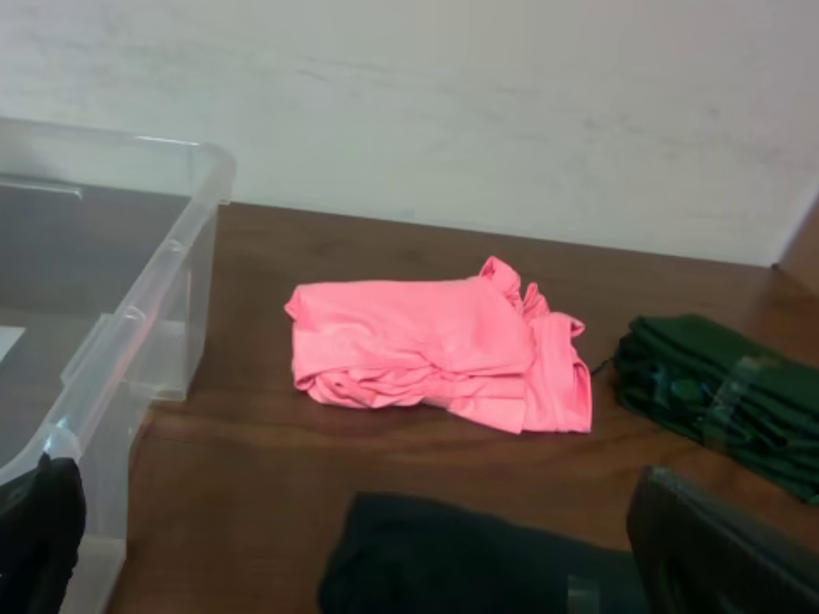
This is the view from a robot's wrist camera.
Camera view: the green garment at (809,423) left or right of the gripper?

right

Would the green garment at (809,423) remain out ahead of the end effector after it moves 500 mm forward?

No.

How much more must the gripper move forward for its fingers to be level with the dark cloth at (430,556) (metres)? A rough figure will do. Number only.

0.11

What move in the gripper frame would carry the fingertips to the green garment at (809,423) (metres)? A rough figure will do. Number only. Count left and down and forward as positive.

(-0.27, 0.13, 0.20)

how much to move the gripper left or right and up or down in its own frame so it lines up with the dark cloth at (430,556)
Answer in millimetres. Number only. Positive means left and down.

(-33, 134)

